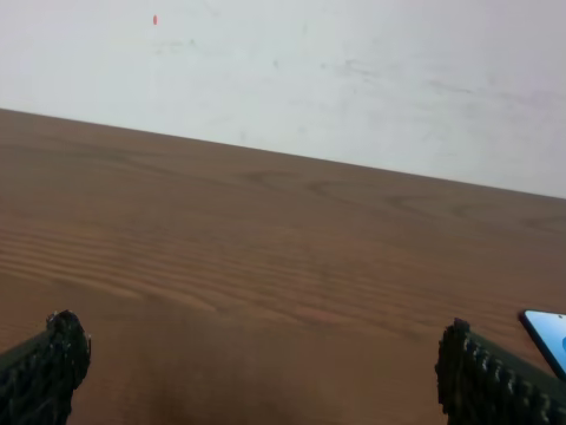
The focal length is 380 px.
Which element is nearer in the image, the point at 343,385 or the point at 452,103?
the point at 343,385

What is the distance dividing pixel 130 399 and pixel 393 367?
19.6cm

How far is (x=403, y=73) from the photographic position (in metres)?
0.557

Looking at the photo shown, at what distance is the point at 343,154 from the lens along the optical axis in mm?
622

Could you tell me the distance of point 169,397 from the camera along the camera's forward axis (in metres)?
0.251

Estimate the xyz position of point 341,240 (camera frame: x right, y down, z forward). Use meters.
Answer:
(0.066, 0.032, 0.442)

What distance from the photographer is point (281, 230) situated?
0.439 m

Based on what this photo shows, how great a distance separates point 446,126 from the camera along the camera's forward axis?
59.4cm

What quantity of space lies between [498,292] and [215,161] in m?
0.392

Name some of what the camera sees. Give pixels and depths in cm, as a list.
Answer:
- white wall [355,71]: 55.7 cm

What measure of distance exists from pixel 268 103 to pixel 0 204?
37.5cm

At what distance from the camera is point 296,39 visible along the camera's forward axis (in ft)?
1.764

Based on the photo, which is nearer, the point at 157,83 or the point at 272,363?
the point at 272,363

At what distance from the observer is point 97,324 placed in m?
0.289

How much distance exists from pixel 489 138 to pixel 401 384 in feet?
1.487

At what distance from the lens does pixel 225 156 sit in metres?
0.580

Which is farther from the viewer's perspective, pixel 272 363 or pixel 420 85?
pixel 420 85

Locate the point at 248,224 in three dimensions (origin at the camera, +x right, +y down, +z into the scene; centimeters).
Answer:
(-4.0, 1.4, 43.7)
